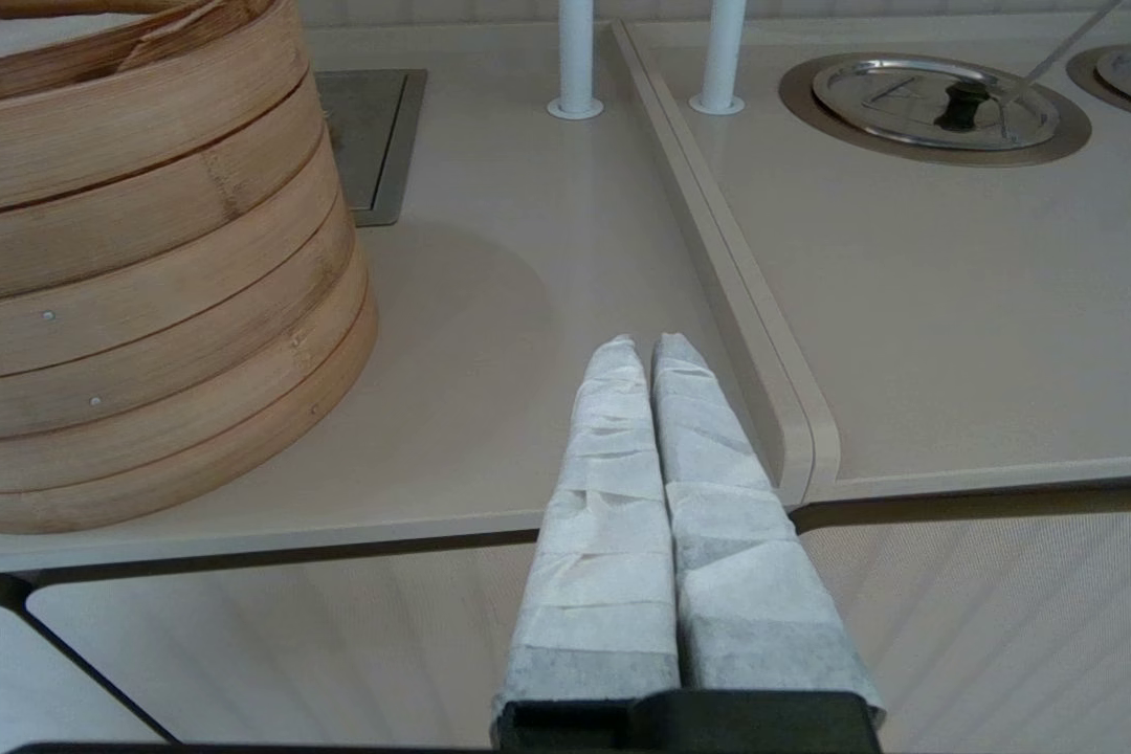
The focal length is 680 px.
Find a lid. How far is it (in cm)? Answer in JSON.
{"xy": [921, 101], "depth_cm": 68.8}
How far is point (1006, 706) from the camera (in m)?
0.505
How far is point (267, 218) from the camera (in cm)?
30.6
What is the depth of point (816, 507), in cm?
34.7
